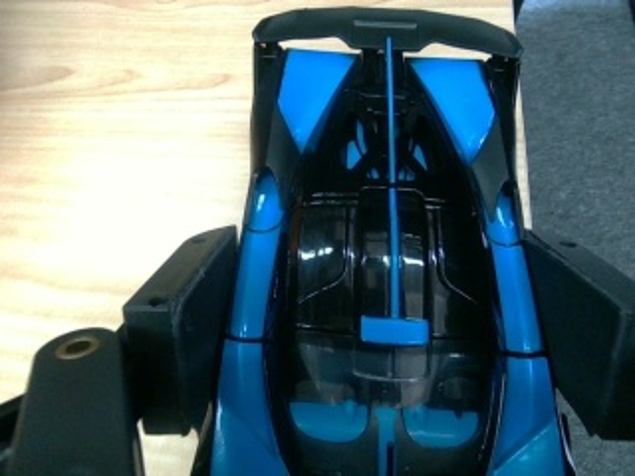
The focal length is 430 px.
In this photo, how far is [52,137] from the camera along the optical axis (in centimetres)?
20.9

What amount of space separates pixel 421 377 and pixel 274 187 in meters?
0.050

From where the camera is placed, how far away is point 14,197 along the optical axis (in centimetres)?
19.7

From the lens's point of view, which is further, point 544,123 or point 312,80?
point 544,123

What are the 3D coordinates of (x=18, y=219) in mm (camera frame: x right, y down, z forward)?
(-131, -8, 192)

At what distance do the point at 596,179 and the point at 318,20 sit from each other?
92.2 cm

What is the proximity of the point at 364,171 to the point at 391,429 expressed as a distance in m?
0.055

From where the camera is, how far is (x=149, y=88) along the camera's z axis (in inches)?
8.53

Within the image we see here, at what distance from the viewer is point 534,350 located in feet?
0.267

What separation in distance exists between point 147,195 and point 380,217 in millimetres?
132

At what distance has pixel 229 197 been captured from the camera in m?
0.188

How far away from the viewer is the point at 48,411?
0.053m

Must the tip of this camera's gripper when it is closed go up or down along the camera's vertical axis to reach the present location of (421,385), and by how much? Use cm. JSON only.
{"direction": "down", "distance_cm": 2.2}

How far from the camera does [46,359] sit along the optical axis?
0.063 m

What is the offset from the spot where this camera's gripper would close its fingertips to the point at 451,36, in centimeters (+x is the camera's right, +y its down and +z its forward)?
(2.3, -6.0, 0.1)

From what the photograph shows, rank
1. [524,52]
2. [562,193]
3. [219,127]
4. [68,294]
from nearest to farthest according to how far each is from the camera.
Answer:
[68,294] → [219,127] → [562,193] → [524,52]

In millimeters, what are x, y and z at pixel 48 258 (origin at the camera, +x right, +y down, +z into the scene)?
(-112, 9, 183)

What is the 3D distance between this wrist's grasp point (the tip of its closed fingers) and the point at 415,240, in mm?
22

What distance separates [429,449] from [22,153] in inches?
8.61

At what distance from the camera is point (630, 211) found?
2.674 ft

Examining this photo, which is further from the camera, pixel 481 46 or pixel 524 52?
pixel 524 52

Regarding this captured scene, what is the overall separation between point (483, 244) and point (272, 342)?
0.158ft

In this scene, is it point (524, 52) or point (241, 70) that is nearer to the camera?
point (241, 70)

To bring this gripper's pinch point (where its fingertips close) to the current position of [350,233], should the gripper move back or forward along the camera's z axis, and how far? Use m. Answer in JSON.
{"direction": "back", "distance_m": 0.018}

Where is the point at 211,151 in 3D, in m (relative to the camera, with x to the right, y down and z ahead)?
(-0.048, -0.039, 0.198)

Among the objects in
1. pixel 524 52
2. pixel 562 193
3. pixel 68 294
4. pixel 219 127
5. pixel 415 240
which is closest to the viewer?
pixel 415 240

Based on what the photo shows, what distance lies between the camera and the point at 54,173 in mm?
200
